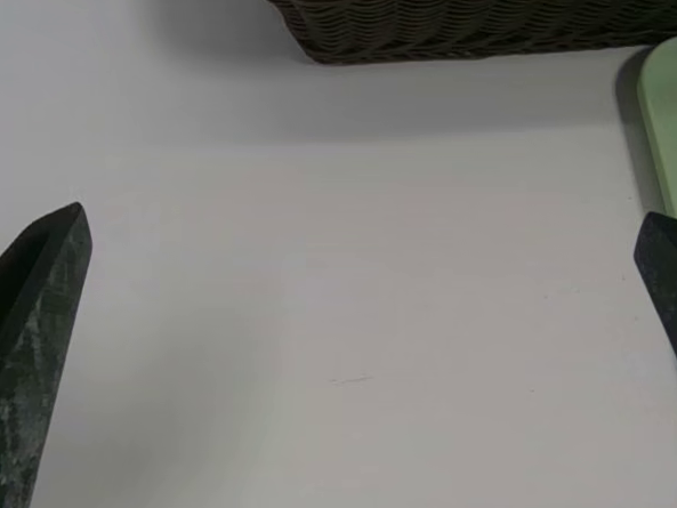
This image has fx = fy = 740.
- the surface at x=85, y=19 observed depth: 16 inches
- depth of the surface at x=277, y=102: 15 inches
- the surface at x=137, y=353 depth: 13 inches
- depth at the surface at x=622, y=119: 15 inches
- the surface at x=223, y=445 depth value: 12 inches
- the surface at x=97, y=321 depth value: 13 inches
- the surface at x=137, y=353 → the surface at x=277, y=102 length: 6 inches
